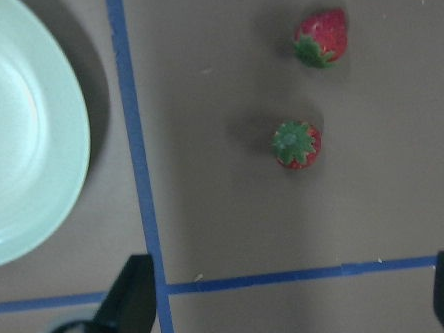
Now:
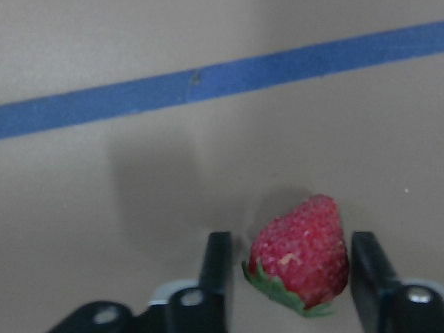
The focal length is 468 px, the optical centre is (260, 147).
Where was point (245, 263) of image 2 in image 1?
[289, 42]
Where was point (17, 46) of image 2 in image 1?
out of view
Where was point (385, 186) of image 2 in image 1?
[371, 9]
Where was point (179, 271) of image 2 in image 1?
[253, 44]
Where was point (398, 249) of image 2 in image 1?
[376, 51]
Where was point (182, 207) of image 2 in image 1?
[259, 5]
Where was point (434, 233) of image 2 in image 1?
[398, 44]
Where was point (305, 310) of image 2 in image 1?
[319, 52]
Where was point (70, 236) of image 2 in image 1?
[200, 13]
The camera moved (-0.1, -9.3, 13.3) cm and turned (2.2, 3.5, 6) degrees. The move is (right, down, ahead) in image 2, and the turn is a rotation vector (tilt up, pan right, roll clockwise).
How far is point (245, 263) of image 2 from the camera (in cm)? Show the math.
In image 1: (289, 42)
Lens distortion: small
Corrected for the turn = (289, 42) rotated by (-2.2, -3.5, -6) degrees = (250, 60)
Disparity in y = 60 − 263 = -203 px
Pixels from centre = 60 − 147 = -87 px
Depth = (focal length × move down − pixels from centre × move ahead) ÷ disparity = (468 × (-9.3) − (-87) × 13.3) ÷ (-203) = (-4352.4 − (-1157.1)) ÷ (-203) = -3195.3 ÷ (-203) = 15.7 cm
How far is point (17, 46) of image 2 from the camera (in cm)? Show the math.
In image 1: out of view, so can't triangulate
Depth by eye ≈ 12.8 cm
